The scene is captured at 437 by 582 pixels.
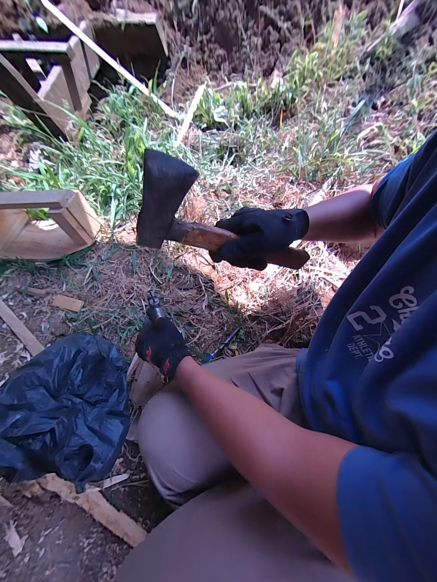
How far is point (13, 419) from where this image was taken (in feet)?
1.047

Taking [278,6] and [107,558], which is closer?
[107,558]

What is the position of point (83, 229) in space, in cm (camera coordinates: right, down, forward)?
(-45.3, -20.7, 64.6)

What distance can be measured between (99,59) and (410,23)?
144.1cm

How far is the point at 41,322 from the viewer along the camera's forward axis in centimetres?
57.0

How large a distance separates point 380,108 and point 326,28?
0.427m

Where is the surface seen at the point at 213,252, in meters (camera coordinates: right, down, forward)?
(-0.008, -0.062, 0.308)

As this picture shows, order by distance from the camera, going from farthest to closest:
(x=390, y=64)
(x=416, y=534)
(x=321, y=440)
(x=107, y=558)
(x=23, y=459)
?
(x=390, y=64) → (x=107, y=558) → (x=23, y=459) → (x=321, y=440) → (x=416, y=534)

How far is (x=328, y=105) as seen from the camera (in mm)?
800

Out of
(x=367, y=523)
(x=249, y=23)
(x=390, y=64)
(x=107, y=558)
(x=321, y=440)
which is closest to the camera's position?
(x=367, y=523)

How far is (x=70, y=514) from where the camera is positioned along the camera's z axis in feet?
1.263

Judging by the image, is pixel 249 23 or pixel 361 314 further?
pixel 249 23

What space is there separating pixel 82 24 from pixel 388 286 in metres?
1.739

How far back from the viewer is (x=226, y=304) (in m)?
0.603

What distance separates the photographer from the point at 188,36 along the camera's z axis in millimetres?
1009

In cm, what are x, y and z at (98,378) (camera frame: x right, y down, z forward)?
(-27.9, 20.2, 44.5)

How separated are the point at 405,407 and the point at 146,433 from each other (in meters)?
0.390

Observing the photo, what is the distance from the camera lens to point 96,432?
0.375m

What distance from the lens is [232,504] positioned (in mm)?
282

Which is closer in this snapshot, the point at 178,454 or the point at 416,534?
the point at 416,534

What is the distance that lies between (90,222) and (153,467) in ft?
2.330

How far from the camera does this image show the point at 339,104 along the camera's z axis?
0.786 m

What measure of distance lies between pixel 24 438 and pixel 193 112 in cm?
123.2
